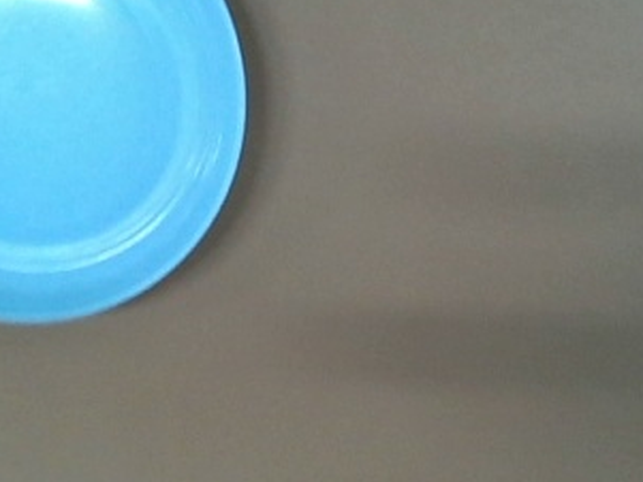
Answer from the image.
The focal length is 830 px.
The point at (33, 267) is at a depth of 37.3 centimeters.
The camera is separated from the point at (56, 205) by 36.8 centimeters.
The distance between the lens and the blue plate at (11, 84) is 35.5 centimeters.
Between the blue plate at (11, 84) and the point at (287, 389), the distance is 19.0 centimeters.
